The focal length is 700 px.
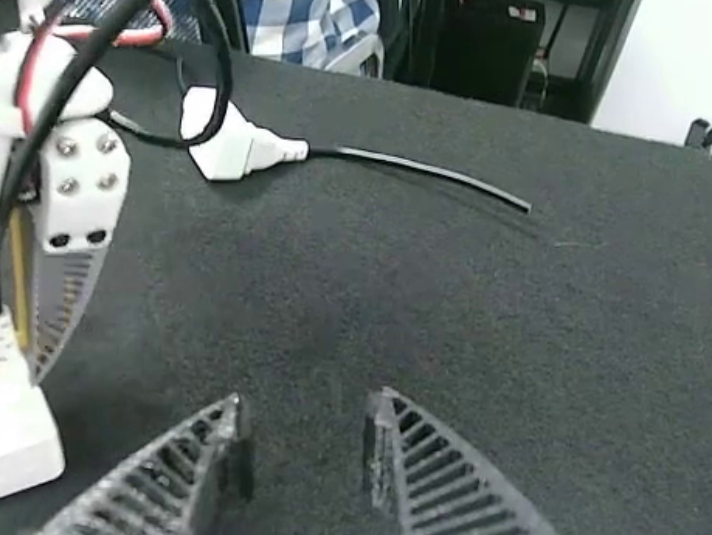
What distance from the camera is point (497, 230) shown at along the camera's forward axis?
32.9cm

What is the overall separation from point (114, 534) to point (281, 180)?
262 mm

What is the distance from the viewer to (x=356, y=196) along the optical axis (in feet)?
1.11

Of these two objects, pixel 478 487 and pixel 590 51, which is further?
pixel 590 51

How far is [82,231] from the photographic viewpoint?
0.19 m

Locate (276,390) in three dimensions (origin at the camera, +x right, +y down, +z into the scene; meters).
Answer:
(-0.028, 0.043, 0.247)

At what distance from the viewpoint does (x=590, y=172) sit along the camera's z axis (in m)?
0.37

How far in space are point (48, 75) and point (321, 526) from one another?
0.480 feet

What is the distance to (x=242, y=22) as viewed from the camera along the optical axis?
0.62m

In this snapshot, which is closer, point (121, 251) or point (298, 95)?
point (121, 251)

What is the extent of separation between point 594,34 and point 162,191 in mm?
1504

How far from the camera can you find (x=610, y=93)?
169.0 centimetres

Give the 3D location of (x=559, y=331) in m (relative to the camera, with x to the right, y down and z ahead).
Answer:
(0.080, 0.025, 0.285)

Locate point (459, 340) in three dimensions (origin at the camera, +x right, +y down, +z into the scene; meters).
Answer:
(0.040, 0.028, 0.275)

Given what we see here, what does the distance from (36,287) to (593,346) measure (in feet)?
0.67

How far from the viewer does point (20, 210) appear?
18.4cm

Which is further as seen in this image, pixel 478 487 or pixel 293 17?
pixel 293 17

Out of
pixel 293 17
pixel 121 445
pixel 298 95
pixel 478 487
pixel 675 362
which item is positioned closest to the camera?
pixel 478 487

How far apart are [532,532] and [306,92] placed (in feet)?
1.13

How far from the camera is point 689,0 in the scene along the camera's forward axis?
1.49 meters

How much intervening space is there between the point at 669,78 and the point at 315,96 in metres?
1.40

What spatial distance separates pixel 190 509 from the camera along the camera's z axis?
9.8 centimetres

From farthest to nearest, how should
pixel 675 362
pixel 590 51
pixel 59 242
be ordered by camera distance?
pixel 590 51 > pixel 675 362 > pixel 59 242
